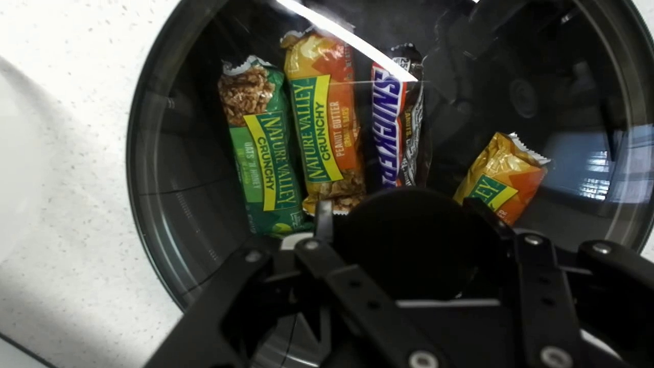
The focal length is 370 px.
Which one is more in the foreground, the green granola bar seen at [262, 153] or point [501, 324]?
point [501, 324]

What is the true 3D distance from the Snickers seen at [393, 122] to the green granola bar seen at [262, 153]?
85 mm

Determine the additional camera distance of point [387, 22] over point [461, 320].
143 mm

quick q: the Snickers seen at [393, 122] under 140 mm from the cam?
no

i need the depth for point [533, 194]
239 mm

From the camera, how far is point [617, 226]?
217 mm

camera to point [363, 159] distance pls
246 mm

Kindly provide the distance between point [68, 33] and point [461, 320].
294 mm

